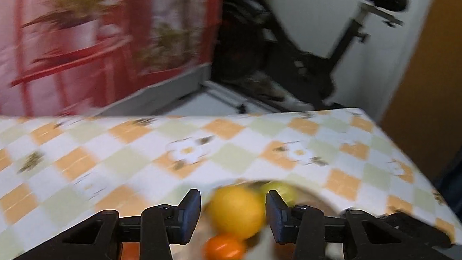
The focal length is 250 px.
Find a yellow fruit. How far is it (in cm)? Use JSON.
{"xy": [236, 210], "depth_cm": 24.2}
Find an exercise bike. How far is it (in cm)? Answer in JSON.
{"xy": [243, 50], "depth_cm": 126.2}
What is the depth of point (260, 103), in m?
1.411
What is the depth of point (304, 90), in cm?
120.1
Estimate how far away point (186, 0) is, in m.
0.942
